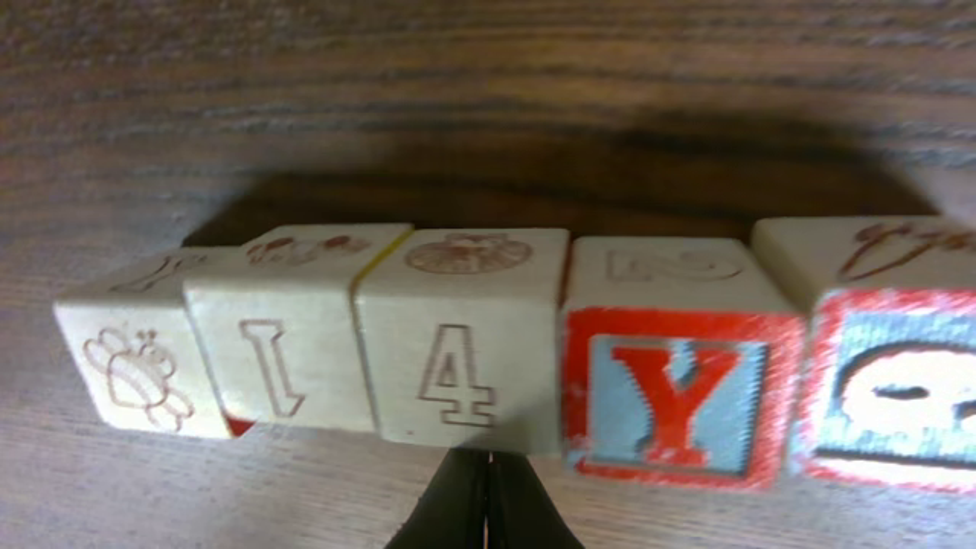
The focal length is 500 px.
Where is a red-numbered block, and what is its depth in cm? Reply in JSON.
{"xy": [687, 327], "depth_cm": 6.4}
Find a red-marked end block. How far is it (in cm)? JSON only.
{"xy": [886, 426], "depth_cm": 6.3}
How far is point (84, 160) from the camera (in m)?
0.11
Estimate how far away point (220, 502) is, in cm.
15.0
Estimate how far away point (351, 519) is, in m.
0.14
